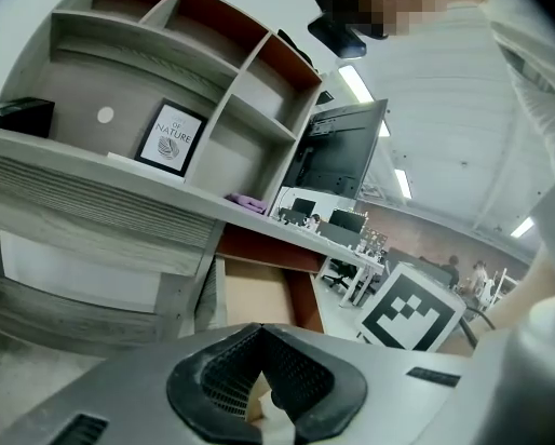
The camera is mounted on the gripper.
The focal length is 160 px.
<question>Report the depth value at the monitor seen at (338, 147). Roughly is fine.</question>
<answer>0.99 metres.</answer>
